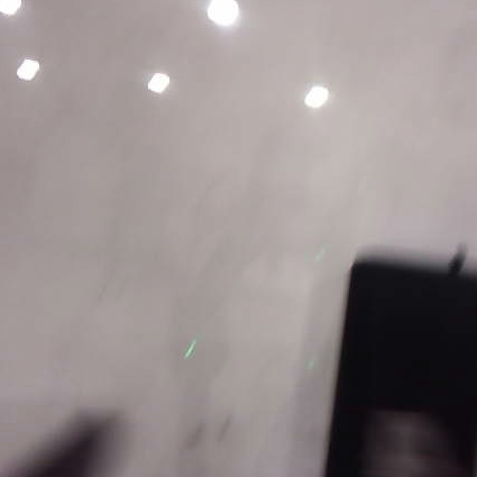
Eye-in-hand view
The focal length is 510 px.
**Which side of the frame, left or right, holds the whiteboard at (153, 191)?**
left

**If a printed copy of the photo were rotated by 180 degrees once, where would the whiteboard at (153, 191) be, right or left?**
right

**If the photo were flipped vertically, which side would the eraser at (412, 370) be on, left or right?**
right

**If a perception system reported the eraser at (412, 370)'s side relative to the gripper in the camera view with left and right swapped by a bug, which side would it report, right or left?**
left

